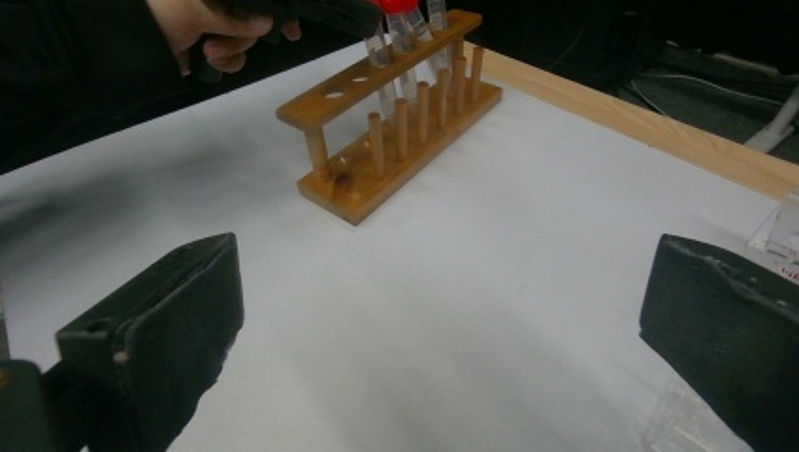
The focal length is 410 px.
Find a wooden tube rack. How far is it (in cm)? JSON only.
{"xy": [353, 179], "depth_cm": 34.6}
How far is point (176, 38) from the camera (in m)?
0.282
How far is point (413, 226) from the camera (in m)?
0.325
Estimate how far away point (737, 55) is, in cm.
171.5
